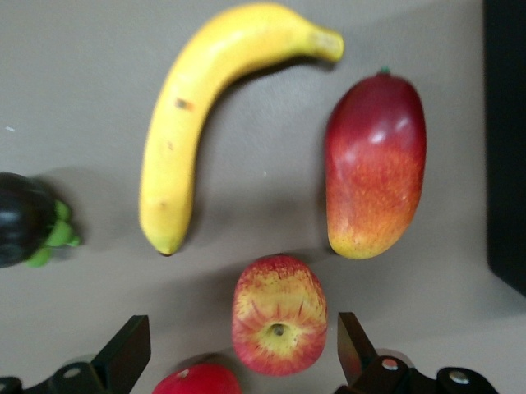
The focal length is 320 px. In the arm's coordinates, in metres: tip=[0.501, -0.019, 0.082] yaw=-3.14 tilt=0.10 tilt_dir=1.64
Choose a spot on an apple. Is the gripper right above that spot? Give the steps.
Apple: pixel (279, 315)
Going straight down, the gripper lands at: (249, 285)
Offset right in the image ≈ 0.019 m
Offset up in the image ≈ -0.014 m
Image right, in the arm's axes = (cos(yaw), sin(yaw)) = (cos(-3.14), sin(-3.14)) = (-1.000, -0.002)
Image up, in the arm's axes = (-sin(yaw), cos(yaw)) = (0.002, -1.000)
Move = offset right × image right + offset up × image up = 0.019 × (-1.000, -0.002) + (-0.014) × (0.002, -1.000) = (-0.019, 0.014) m
Goal = tip + move = (0.501, -0.019) + (-0.019, 0.014) = (0.482, -0.005) m
Distance to move = √((-0.019)² + 0.014²) = 0.024 m
Lined up (within 0.02 m)? 0.024 ≥ 0.02, so no
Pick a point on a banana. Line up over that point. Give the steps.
Banana: pixel (192, 123)
Going straight down, the gripper lands at: (249, 285)
Offset right in the image ≈ -0.033 m
Offset up in the image ≈ 0.102 m
Image right, in the arm's axes = (cos(yaw), sin(yaw)) = (cos(-3.14), sin(-3.14)) = (-1.000, -0.002)
Image up, in the arm's axes = (-sin(yaw), cos(yaw)) = (0.002, -1.000)
Move = offset right × image right + offset up × image up = -0.033 × (-1.000, -0.002) + 0.102 × (0.002, -1.000) = (0.033, -0.102) m
Goal = tip + move = (0.501, -0.019) + (0.033, -0.102) = (0.534, -0.121) m
Distance to move = √(0.033² + (-0.102)²) = 0.107 m
Lined up already (within 0.02 m)? 0.107 ≥ 0.02, so no
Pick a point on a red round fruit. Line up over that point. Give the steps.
Red round fruit: pixel (198, 381)
Going straight down, the gripper lands at: (249, 285)
Offset right in the image ≈ -0.038 m
Offset up in the image ≈ -0.079 m
Image right, in the arm's axes = (cos(yaw), sin(yaw)) = (cos(-3.14), sin(-3.14)) = (-1.000, -0.002)
Image up, in the arm's axes = (-sin(yaw), cos(yaw)) = (0.002, -1.000)
Move = offset right × image right + offset up × image up = -0.038 × (-1.000, -0.002) + (-0.079) × (0.002, -1.000) = (0.038, 0.079) m
Goal = tip + move = (0.501, -0.019) + (0.038, 0.079) = (0.539, 0.060) m
Distance to move = √(0.038² + 0.079²) = 0.088 m
Lined up already (within 0.02 m)? 0.088 ≥ 0.02, so no
